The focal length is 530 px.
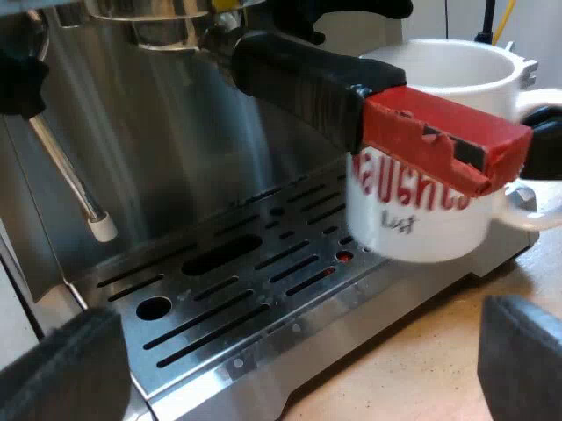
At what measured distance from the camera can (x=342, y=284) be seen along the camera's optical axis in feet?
1.004

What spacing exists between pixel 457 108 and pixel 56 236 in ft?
0.786

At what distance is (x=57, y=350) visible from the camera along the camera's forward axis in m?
0.097

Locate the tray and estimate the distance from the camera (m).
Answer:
[219,290], 0.304 m

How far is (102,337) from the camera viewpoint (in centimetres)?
10.9

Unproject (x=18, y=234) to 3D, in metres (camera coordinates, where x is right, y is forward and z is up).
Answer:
(-0.148, 0.295, -0.006)

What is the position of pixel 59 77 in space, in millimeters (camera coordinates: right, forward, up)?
(-115, 270, 73)

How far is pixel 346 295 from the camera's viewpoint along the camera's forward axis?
11.88 inches

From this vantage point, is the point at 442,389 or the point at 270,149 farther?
the point at 270,149

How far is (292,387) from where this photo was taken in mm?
284

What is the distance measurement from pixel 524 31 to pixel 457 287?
1.197 metres

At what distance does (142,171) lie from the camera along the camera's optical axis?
0.318m

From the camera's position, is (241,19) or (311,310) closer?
(241,19)

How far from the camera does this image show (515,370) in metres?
0.100

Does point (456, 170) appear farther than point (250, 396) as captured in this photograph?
No

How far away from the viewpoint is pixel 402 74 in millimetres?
175

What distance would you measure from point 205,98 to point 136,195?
2.84 inches

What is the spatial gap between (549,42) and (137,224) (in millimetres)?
1308
